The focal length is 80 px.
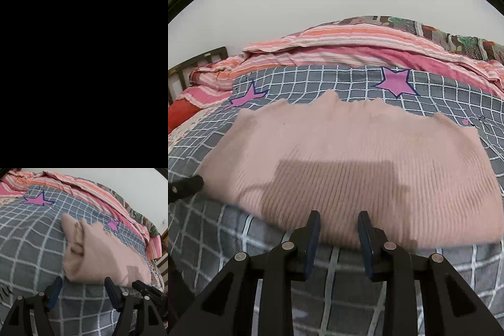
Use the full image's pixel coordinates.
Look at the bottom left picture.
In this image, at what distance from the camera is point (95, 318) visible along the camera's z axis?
11.0 centimetres

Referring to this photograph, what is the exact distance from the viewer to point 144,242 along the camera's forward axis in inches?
24.50

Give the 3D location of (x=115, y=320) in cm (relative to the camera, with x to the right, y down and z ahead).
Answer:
(7.6, 16.0, 12.3)

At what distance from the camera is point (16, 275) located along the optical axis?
8.1cm

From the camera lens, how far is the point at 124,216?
48.6cm

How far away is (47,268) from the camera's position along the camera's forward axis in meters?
0.113

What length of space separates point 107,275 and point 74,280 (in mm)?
58

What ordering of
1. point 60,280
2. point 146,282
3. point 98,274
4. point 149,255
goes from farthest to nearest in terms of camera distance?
point 149,255, point 146,282, point 98,274, point 60,280

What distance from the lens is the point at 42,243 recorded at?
13.6 cm

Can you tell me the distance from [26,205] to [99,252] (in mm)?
317

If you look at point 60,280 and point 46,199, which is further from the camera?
point 46,199

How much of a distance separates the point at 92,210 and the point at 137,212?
58.2cm

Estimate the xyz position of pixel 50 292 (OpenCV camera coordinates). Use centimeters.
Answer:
(-3.6, 4.3, 7.3)

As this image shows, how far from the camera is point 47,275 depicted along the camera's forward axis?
4.24 inches

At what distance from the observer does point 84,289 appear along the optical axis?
0.403 feet

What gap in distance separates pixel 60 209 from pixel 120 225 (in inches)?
15.56

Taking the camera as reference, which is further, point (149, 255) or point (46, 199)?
point (149, 255)
